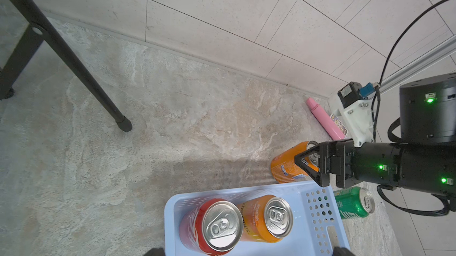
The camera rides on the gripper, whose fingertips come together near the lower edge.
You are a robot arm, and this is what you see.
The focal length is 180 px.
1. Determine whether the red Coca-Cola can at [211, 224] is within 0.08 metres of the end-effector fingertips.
no
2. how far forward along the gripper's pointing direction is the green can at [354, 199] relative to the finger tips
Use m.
0.234
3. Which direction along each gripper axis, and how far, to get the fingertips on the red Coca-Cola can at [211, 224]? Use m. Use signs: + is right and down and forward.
[-0.044, 0.075, 0.087]
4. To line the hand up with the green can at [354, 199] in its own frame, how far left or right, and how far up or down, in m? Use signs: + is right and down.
[0.223, 0.168]
